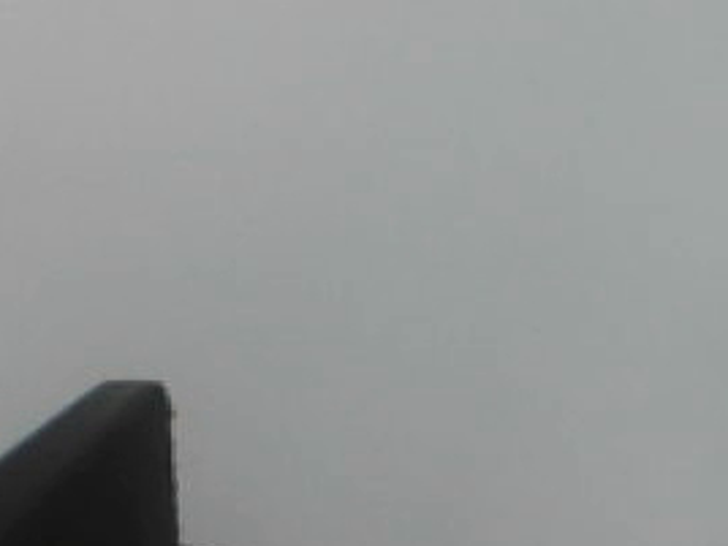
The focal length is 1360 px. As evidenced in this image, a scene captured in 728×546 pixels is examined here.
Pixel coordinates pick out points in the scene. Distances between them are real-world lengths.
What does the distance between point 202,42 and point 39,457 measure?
0.319 m

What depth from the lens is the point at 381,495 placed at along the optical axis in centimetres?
34.2

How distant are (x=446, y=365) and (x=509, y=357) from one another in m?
0.016

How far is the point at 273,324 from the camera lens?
36.8 centimetres

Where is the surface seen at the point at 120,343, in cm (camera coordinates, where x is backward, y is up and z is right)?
(-37.3, -1.8, -6.2)

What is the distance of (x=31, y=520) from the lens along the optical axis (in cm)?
9.7

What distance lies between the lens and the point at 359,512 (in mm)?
341

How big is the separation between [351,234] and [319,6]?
8.0cm

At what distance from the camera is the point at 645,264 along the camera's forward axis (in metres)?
0.358

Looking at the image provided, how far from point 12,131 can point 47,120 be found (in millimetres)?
10

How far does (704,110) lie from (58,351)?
18.6 centimetres

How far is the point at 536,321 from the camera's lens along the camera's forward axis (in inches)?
14.00

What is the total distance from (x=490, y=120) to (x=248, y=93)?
72 mm

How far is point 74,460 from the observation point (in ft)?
0.344

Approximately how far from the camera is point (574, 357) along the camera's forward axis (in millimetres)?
350

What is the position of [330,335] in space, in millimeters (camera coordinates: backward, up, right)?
(-364, -16, -9)

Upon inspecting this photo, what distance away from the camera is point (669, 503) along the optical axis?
0.329 m

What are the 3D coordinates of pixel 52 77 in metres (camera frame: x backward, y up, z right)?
(-0.416, 0.058, -0.091)
